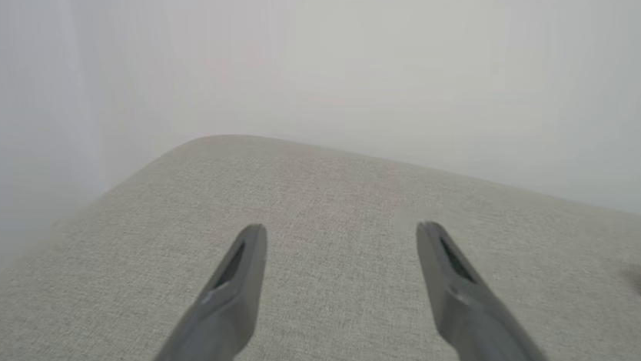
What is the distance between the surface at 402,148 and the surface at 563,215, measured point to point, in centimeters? ~28.6 centimeters
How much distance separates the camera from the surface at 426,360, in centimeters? Approximately 22.9 centimeters.
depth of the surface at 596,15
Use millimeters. The depth is 472 millimeters.
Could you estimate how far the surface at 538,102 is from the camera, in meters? Roughly 0.540 meters from the viewpoint.
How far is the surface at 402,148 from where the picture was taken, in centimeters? Roughly 62.0 centimeters.
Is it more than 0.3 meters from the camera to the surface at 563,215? yes
